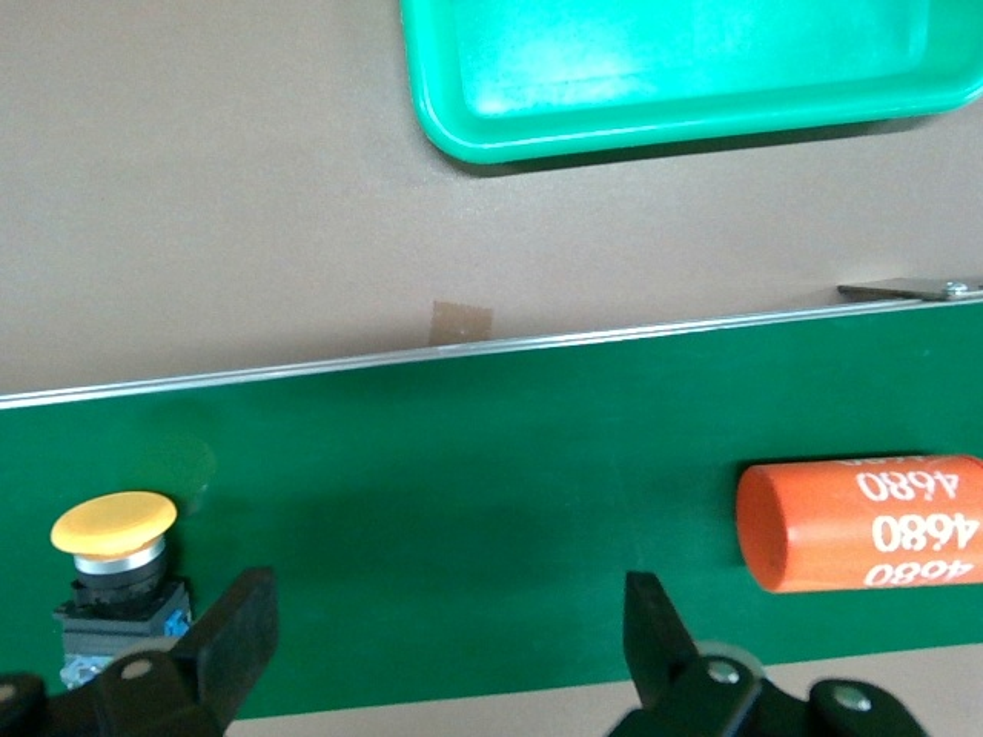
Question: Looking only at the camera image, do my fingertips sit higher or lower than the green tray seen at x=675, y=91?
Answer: The fingertips are lower in the camera image.

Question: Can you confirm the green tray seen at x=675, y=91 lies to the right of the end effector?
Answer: Yes.

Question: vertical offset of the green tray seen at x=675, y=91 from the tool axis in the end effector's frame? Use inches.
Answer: Looks like 6.9 inches up.

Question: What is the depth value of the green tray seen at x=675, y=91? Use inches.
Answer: Close to 10.6 inches.

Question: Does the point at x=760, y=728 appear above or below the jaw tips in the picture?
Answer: The point at x=760, y=728 appears below the jaw tips in the picture.

